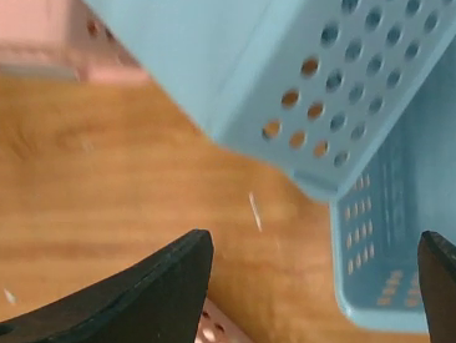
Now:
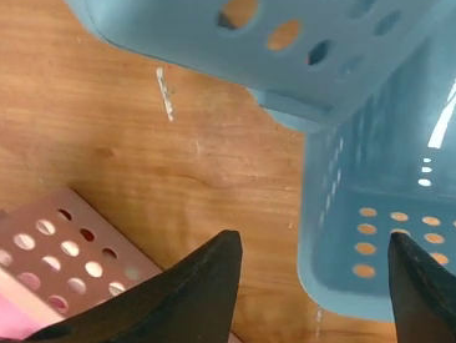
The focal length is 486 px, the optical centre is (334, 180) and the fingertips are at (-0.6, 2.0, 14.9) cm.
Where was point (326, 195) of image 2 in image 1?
[356, 251]
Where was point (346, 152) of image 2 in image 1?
[378, 233]
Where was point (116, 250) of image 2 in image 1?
[224, 325]
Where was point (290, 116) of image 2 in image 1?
[314, 193]
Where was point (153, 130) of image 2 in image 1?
[248, 237]
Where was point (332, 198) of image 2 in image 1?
[364, 259]
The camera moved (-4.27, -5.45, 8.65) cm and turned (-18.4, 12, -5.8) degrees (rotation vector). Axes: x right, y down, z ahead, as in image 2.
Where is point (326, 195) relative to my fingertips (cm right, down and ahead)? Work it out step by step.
Same point in image 1: (356, 251)
Lens distortion: small
Without the rotation = (356, 251) rotated by (18.4, -12, 5.8) degrees = (253, 90)
Shift in y = 90 - 195 = -105 px
Pixels from centre = 90 - 180 = -90 px
Depth = (focal length * move down - pixels from centre * move ahead) / shift = (486 * (-5.45) - (-90) * 8.65) / (-105) = (-2648.7 - (-778.5)) / (-105) = -1870.2 / (-105) = 17.8 cm
Right of the camera = (x - centre x) * depth / focal length = (326 - 334) * 17.8 / 486 = -0.3 cm
Down from the camera = (y - centre y) * depth / focal length = (195 - 180) * 17.8 / 486 = 0.5 cm
From the fingertips = (right, down, depth) - fingertips = (-0.3, 0.5, 17.8) - (-0.6, 2.0, 14.9) = (0.3, -1.5, 2.9) cm
Between the fingers? no
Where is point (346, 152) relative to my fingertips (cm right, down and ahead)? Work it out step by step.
Same point in image 1: (378, 233)
Lens distortion: small
Without the rotation = (378, 233) rotated by (18.4, -12, 5.8) degrees = (277, 74)
Shift in y = 74 - 152 = -78 px
Pixels from centre = 74 - 180 = -106 px
Depth = (focal length * move down - pixels from centre * move ahead) / shift = (486 * (-5.45) - (-106) * 8.65) / (-78) = (-2648.7 - (-916.9)) / (-78) = -1731.8 / (-78) = 22.2 cm
Right of the camera = (x - centre x) * depth / focal length = (346 - 334) * 22.2 / 486 = 0.5 cm
Down from the camera = (y - centre y) * depth / focal length = (152 - 180) * 22.2 / 486 = -1.3 cm
From the fingertips = (right, down, depth) - fingertips = (0.5, -1.3, 22.2) - (-0.6, 2.0, 14.9) = (1.1, -3.3, 7.3) cm
Between the fingers? no
